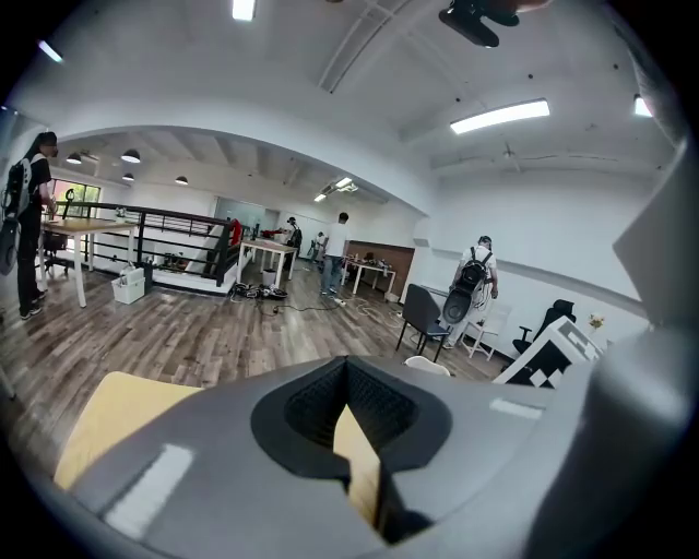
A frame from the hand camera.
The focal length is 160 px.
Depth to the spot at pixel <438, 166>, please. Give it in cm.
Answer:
It's 288 cm away.
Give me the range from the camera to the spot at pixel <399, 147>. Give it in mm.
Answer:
Maybe 2640 mm.
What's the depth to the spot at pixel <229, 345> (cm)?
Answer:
It's 118 cm away.
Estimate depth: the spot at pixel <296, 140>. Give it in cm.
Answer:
192 cm or so.
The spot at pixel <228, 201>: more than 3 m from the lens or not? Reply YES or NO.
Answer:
YES
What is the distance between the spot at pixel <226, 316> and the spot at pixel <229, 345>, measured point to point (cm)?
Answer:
I get 54 cm.
